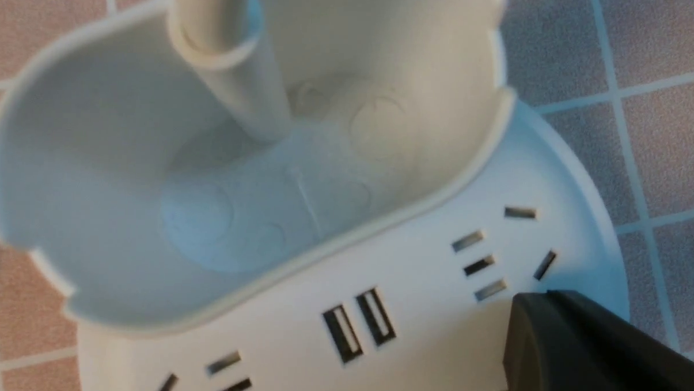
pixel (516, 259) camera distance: 11.4cm
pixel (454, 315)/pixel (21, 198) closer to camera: pixel (21, 198)
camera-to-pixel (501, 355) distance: 11.4cm
